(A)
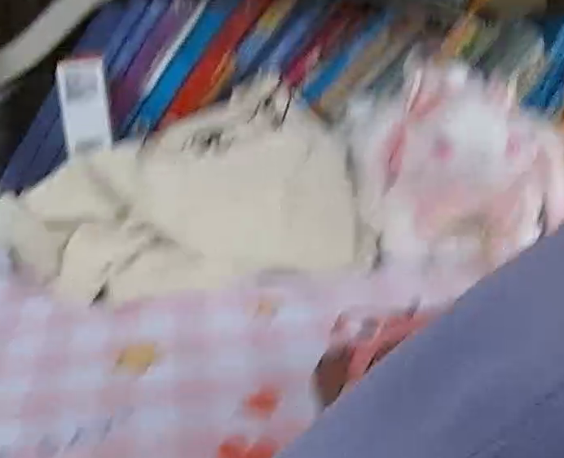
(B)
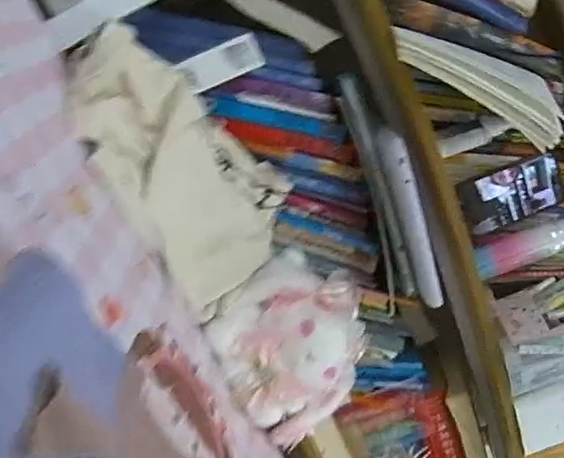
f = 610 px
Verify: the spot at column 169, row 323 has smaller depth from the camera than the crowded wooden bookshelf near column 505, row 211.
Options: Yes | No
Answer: Yes
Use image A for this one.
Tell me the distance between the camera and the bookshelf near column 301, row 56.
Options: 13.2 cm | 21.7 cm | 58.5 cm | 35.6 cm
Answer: 58.5 cm
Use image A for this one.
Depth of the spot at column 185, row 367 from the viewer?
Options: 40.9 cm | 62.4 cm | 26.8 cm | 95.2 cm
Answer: 40.9 cm
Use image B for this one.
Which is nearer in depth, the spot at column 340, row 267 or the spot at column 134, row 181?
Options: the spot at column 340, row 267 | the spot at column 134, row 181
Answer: the spot at column 134, row 181
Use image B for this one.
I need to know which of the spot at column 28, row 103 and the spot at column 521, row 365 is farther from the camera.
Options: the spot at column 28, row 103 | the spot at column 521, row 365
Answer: the spot at column 521, row 365
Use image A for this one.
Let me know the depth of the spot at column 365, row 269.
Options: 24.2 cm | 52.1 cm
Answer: 52.1 cm
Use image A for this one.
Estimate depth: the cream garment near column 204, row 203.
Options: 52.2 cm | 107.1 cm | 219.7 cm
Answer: 52.2 cm
